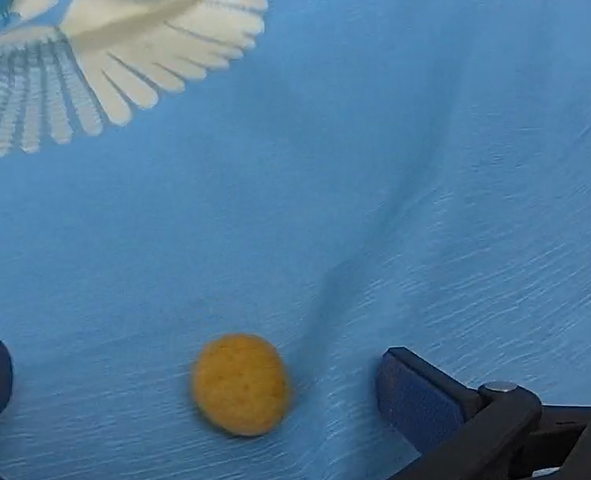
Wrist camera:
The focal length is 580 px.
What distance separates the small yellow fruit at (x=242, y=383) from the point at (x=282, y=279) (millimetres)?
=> Approx. 45 mm
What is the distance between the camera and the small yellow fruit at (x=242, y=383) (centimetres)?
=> Approx. 14.7 cm
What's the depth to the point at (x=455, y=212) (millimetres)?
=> Approx. 197 mm
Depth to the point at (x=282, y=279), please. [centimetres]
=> Approx. 18.4 cm
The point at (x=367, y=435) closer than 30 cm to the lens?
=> Yes
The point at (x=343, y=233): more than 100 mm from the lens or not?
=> Yes
